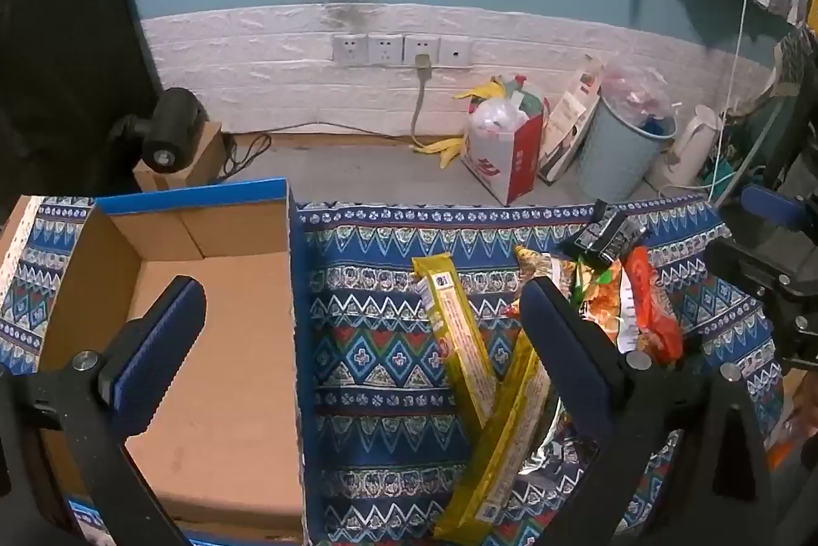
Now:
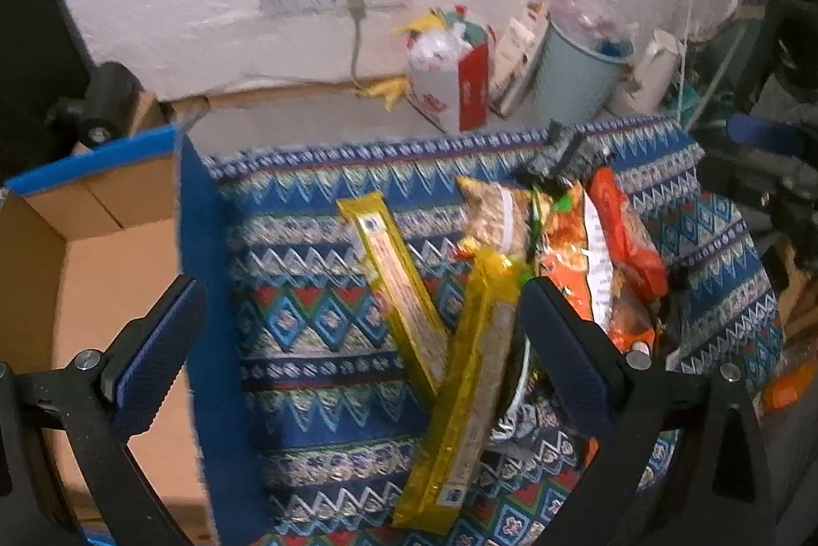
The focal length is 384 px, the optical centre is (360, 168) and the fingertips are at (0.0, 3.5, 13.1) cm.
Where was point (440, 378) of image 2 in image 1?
[488, 414]
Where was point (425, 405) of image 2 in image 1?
[470, 437]
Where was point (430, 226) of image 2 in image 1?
[487, 285]
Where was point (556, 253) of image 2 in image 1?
[594, 318]
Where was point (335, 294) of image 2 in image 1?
[403, 338]
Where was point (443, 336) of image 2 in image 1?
[494, 380]
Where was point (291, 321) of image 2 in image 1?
[365, 358]
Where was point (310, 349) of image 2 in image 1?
[379, 383]
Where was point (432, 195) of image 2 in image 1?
[491, 259]
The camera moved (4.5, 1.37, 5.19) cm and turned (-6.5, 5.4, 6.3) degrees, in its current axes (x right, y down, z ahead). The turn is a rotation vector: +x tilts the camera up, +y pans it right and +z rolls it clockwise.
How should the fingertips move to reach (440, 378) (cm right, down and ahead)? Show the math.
Same point in image 1: (488, 414)
Lens distortion: too large to triangulate
Depth by eye ≈ 24.8 cm
Right of the camera ≈ 5.9 cm
Down from the camera ≈ 15.5 cm
Offset = (right, down, depth) - fingertips = (5.9, 15.5, 24.8) - (0.0, 3.5, 13.1) = (5.9, 12.0, 11.7) cm
Between the fingers? no
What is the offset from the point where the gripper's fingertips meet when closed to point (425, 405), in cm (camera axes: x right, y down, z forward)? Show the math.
Same point in image 1: (470, 437)
Lens distortion: too large to triangulate
Depth by eye ≈ 25.3 cm
Right of the camera ≈ 5.1 cm
Down from the camera ≈ 18.3 cm
Offset = (right, down, depth) - fingertips = (5.1, 18.3, 25.3) - (0.0, 3.5, 13.1) = (5.1, 14.8, 12.2) cm
Between the fingers? no
